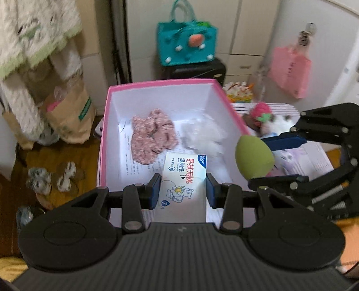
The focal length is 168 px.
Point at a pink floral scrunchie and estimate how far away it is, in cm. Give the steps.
Pixel: (153, 136)
Opposite edges: (130, 144), (174, 128)
Apparent size = √((174 - 130)² + (144 - 128)²) = 47 px
True size ≈ 9.2 cm
Depth = focal length · true size / apparent size = 168 · 9.2 / 47 = 32.9 cm
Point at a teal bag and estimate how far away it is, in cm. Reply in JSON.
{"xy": [187, 43], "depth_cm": 72.9}
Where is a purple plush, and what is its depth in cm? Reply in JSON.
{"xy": [289, 161], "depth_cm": 29.5}
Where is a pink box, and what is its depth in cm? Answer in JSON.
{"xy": [157, 84], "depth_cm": 29.9}
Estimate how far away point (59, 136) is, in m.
0.891
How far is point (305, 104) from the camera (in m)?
0.845
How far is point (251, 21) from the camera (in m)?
0.861
